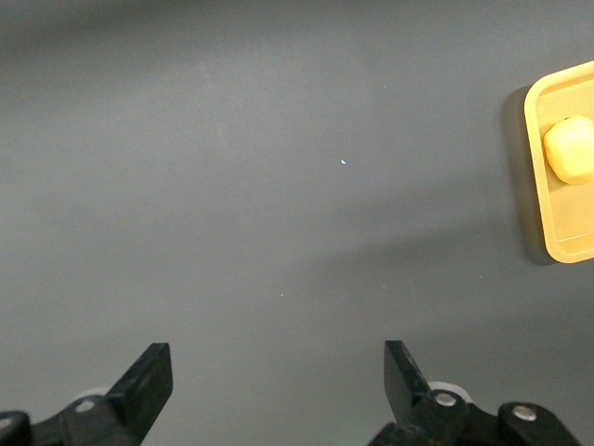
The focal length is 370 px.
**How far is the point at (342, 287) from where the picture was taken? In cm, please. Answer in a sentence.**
The point at (342, 287) appears at a camera distance of 55.9 centimeters.

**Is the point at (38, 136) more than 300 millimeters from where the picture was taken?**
yes

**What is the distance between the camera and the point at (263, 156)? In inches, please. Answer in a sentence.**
The distance between the lens and the point at (263, 156) is 20.6 inches.

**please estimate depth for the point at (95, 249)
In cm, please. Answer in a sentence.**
The z-distance from the camera to the point at (95, 249) is 56.6 centimeters.

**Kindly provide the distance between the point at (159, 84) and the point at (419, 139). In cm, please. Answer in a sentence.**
The direct distance between the point at (159, 84) and the point at (419, 139) works out to 36.8 centimeters.

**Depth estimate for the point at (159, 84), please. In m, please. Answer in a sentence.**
Seen from the camera, the point at (159, 84) lies at a depth of 0.508 meters.

